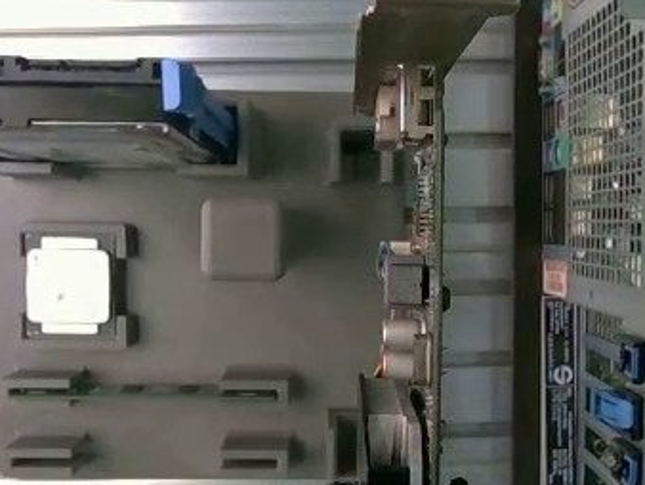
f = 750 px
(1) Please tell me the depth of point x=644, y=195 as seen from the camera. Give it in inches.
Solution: around 10.3 in
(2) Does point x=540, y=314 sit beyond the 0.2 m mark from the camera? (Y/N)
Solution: Y
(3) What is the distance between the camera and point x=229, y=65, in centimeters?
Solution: around 40.8 cm
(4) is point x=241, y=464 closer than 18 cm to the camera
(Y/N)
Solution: N
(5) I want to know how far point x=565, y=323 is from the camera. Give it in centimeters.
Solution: around 38.9 cm
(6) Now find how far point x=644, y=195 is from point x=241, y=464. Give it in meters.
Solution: around 0.240 m
